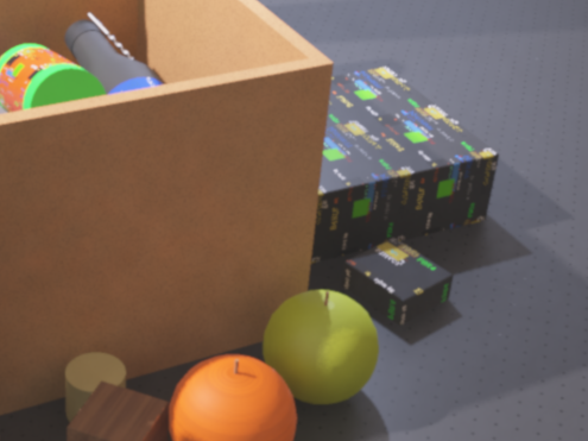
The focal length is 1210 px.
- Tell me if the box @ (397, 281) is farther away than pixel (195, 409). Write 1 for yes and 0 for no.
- 1
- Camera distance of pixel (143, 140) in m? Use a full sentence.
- From where the picture was taken, pixel (143, 140) is about 0.741 metres away.
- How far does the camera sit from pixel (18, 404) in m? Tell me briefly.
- The camera is separated from pixel (18, 404) by 0.803 metres.
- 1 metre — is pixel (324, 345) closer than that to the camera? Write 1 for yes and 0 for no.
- 1
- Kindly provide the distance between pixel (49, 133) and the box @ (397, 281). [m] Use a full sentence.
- The estimated distance from the box @ (397, 281) to pixel (49, 133) is 0.329 metres.
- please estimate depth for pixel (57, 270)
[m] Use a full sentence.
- From where the picture was taken, pixel (57, 270) is about 0.760 metres away.
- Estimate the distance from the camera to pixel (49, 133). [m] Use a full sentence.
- Seen from the camera, pixel (49, 133) lies at a depth of 0.704 metres.
